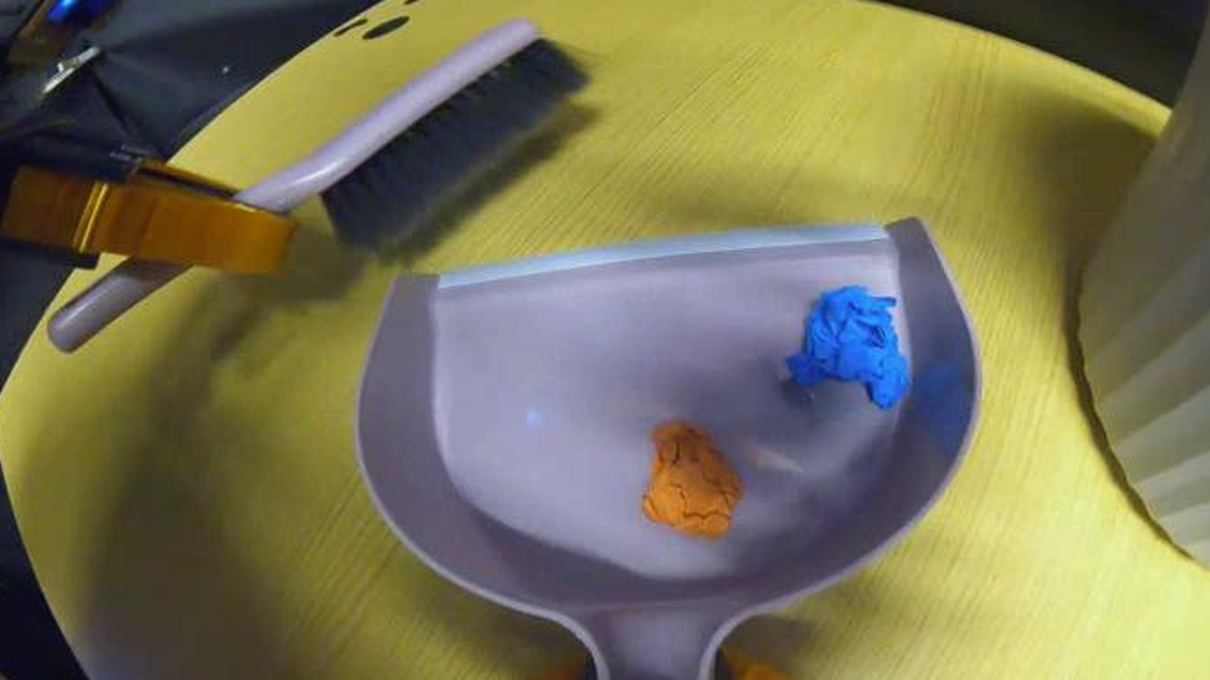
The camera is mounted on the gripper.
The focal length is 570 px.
What does the orange scrap at (x=693, y=481) measure across (cm)?
Answer:
~2.8 cm
What distance is the worktop at (x=1038, y=653) from the camera at (cm)?
Answer:
~13.7 cm
What's the distance to the blue scrap at (x=851, y=342) from the camera position (cm)?
Answer:
~17.1 cm
What's the camera's distance to the dustpan at (x=569, y=382) (cm)?
Answer:
~18.7 cm
